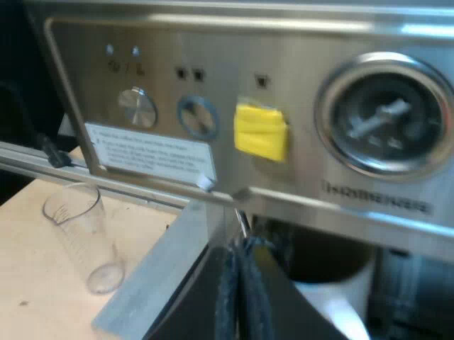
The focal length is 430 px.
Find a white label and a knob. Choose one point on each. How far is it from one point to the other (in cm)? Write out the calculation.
White label: at (166, 157), depth ≈ 20.8 cm
Knob: at (140, 112), depth ≈ 19.6 cm
Gap across the image ≈ 2.2 cm
Depth gap = 20.8 - 19.6 = 1.2 cm
Distance = √(gap across the image² + depth gap²) = √(2.2² + 1.2²) = 2.5 cm
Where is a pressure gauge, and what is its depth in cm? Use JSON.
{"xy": [384, 110], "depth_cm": 15.5}
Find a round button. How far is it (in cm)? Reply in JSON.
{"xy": [197, 116], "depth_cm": 18.7}
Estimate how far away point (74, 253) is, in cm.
43.4
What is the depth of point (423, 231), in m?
0.178
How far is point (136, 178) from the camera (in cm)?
22.6
